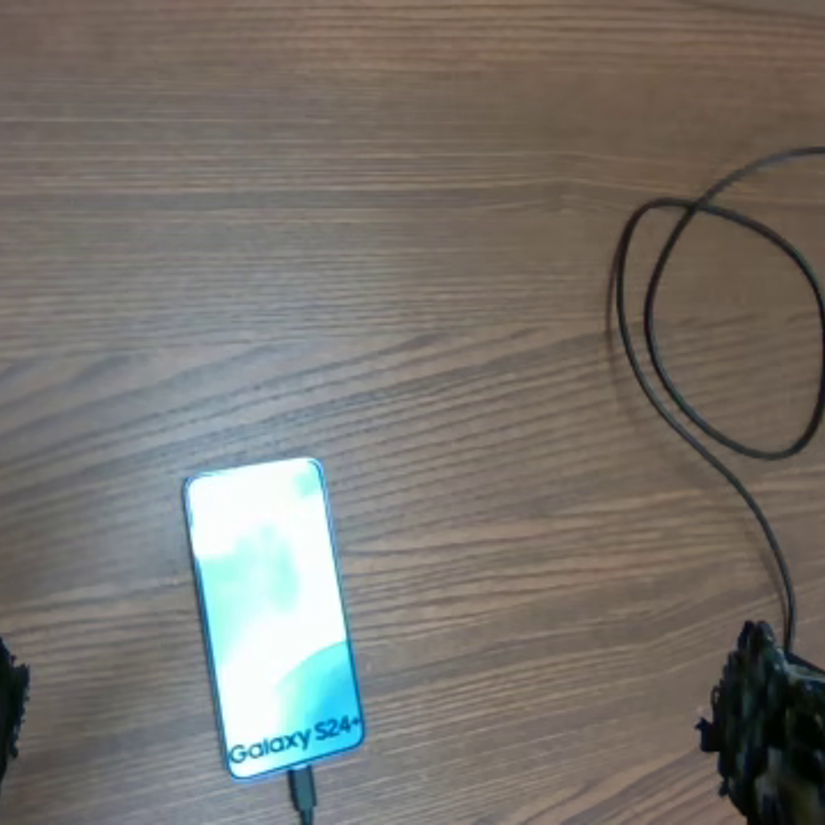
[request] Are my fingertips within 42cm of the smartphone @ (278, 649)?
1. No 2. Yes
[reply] 2.
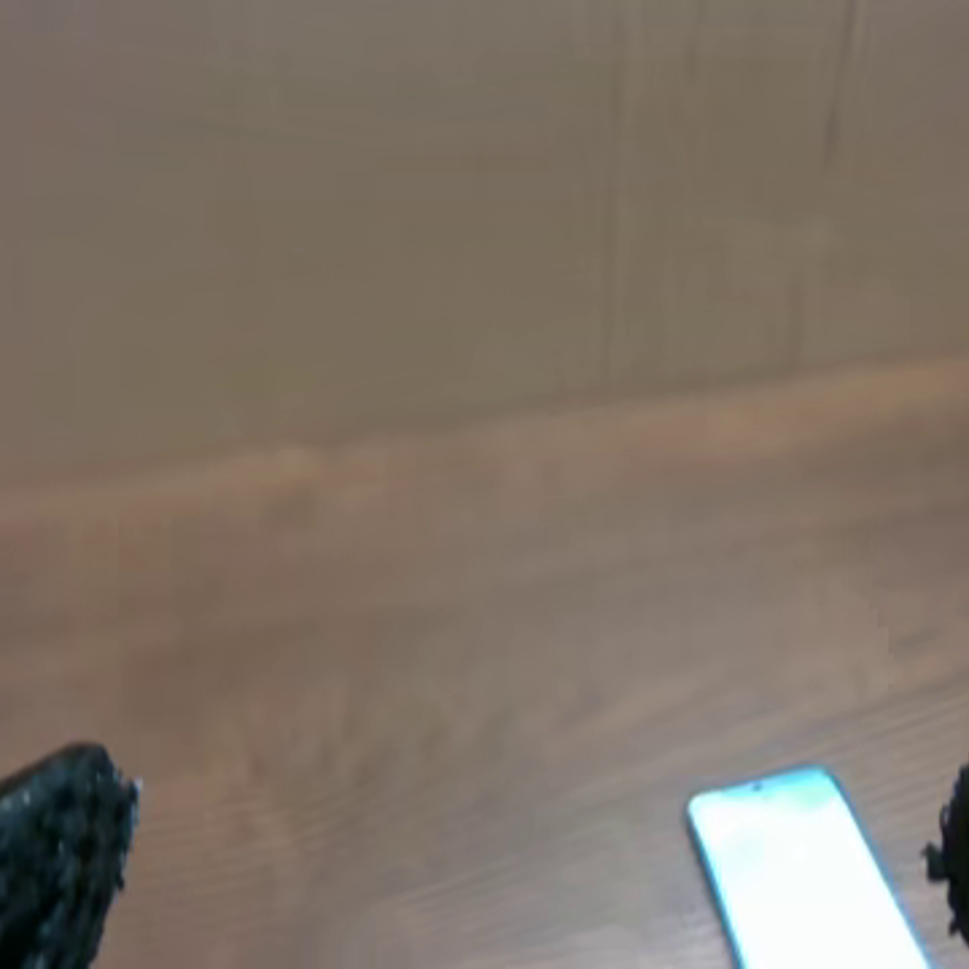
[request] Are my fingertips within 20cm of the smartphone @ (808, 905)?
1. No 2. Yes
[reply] 1.
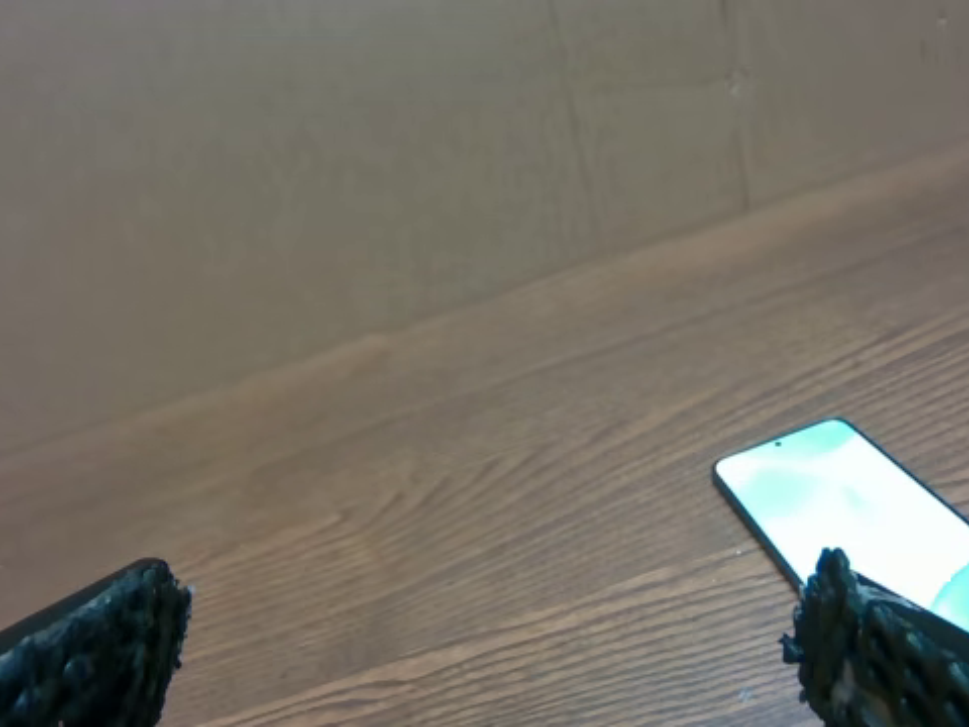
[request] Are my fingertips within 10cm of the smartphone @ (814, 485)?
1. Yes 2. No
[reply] 2.
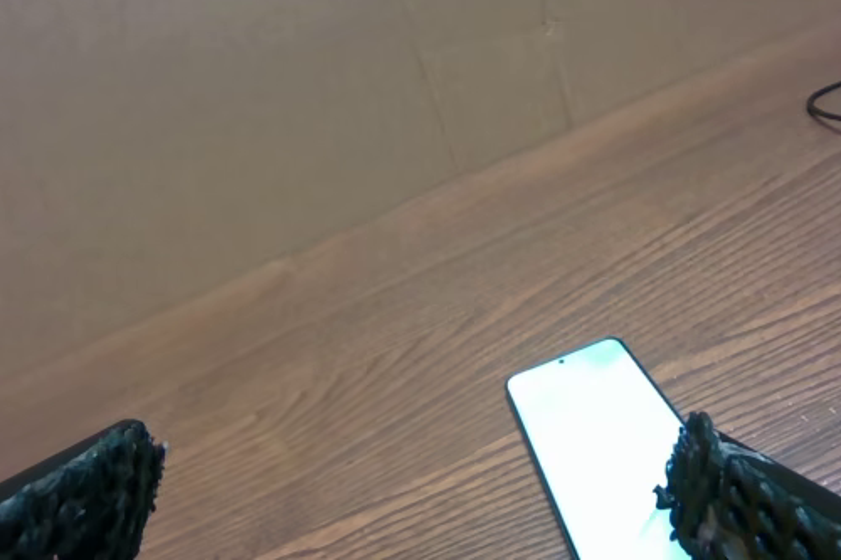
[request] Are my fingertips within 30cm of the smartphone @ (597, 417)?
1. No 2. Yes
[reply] 2.
